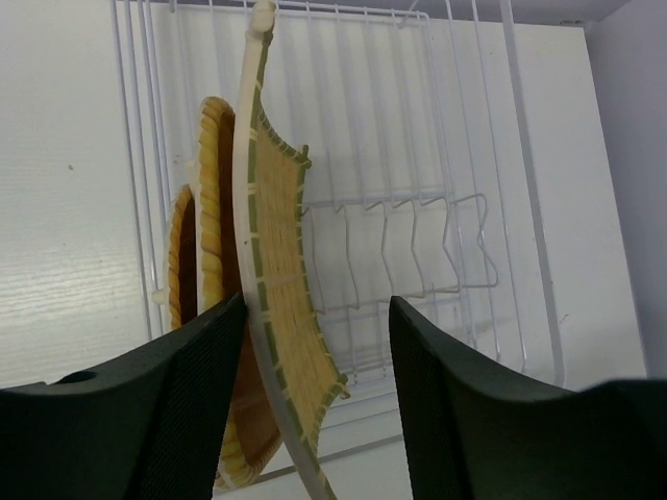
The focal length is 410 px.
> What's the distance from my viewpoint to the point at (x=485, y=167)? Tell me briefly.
The point at (x=485, y=167) is at a depth of 44.9 centimetres.
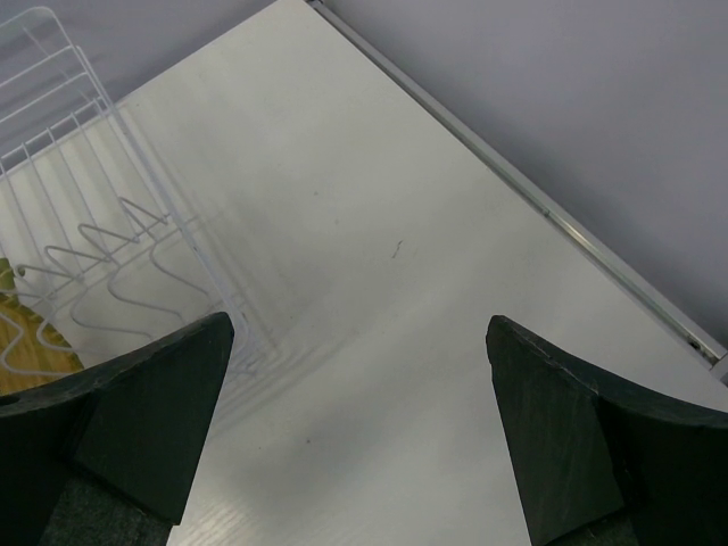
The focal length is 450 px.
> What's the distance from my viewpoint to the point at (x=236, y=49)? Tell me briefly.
The point at (x=236, y=49) is at a depth of 51.8 centimetres.
